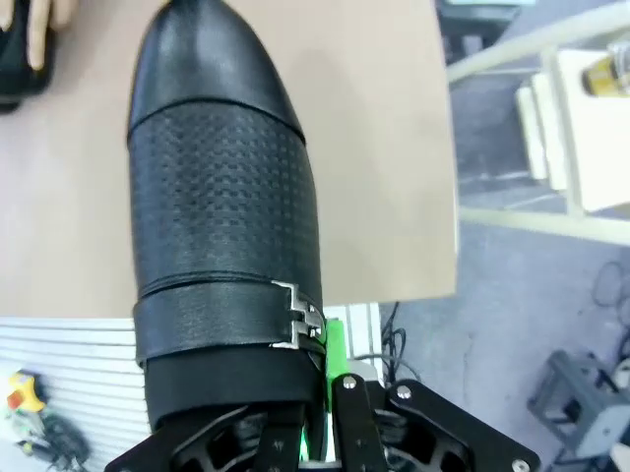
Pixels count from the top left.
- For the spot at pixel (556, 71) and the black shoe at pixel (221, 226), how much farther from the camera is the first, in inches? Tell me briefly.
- Around 15.2 inches deeper.
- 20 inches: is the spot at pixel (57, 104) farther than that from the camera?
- No.
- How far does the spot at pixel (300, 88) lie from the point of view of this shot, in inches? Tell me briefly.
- Roughly 12.5 inches from the viewpoint.
